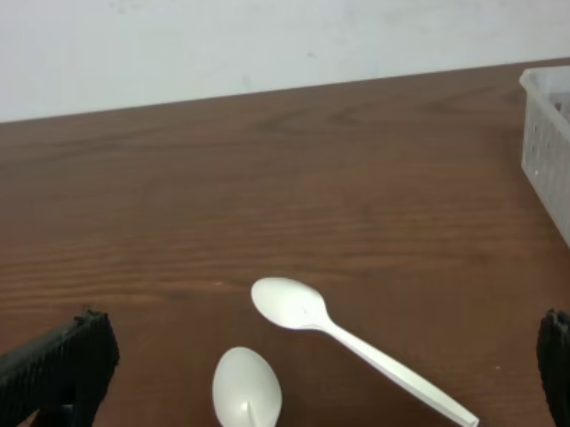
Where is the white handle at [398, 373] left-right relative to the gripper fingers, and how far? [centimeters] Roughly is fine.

right by 5 cm

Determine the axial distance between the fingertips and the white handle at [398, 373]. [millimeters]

112 mm

